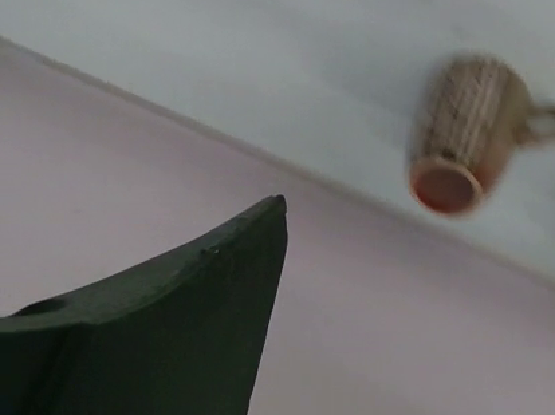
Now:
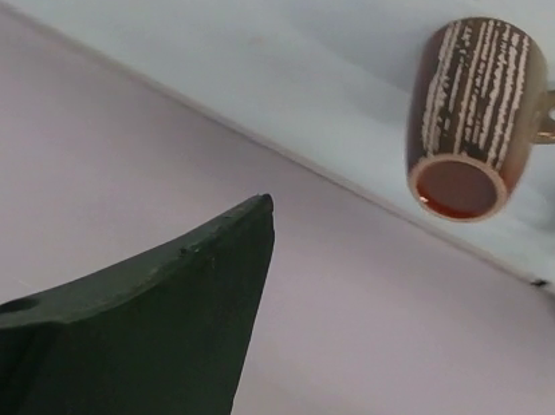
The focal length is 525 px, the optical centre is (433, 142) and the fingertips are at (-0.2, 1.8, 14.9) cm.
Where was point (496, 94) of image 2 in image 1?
[467, 110]
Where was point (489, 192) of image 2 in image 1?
[467, 188]
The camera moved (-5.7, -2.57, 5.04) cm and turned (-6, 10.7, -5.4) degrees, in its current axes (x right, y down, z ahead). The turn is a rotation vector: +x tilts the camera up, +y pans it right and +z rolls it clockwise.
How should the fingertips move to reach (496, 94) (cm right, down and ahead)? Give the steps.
In image 1: (467, 110)
Lens distortion: small
Corrected for the turn = (467, 110) rotated by (6, -10.7, 5.4) degrees = (374, 53)
Parallax in x = 374 - 496 = -122 px
Pixels from centre = 374 - 433 = -59 px
Depth = (focal length × move right - pixels from centre × move ahead) / parallax = (525 × (-5.7) - (-59) × 5.04) / (-122) = (-2992.5 - (-297.36)) / (-122) = -2695.14 / (-122) = 22.1 cm
Right of the camera = (x - centre x) × depth / focal length = (496 - 433) × 22.1 / 525 = 2.7 cm
Down from the camera = (y - centre y) × depth / focal length = (94 - 142) × 22.1 / 525 = -2.0 cm
From the fingertips = (right, down, depth) - fingertips = (2.7, -2.0, 22.1) - (-0.2, 1.8, 14.9) = (2.9, -3.8, 7.2) cm
Is that point where the fingertips would close? no
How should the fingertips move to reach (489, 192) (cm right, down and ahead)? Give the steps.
In image 1: (467, 188)
Lens distortion: small
Corrected for the turn = (467, 188) rotated by (6, -10.7, 5.4) degrees = (367, 131)
Parallax in x = 367 - 489 = -122 px
Pixels from centre = 367 - 433 = -66 px
Depth = (focal length × move right - pixels from centre × move ahead) / parallax = (525 × (-5.7) - (-66) × 5.04) / (-122) = (-2992.5 - (-332.64)) / (-122) = -2659.86 / (-122) = 21.8 cm
Right of the camera = (x - centre x) × depth / focal length = (489 - 433) × 21.8 / 525 = 2.3 cm
Down from the camera = (y - centre y) × depth / focal length = (192 - 142) × 21.8 / 525 = 2.1 cm
From the fingertips = (right, down, depth) - fingertips = (2.3, 2.1, 21.8) - (-0.2, 1.8, 14.9) = (2.5, 0.3, 6.9) cm
Is that point where the fingertips would close? no
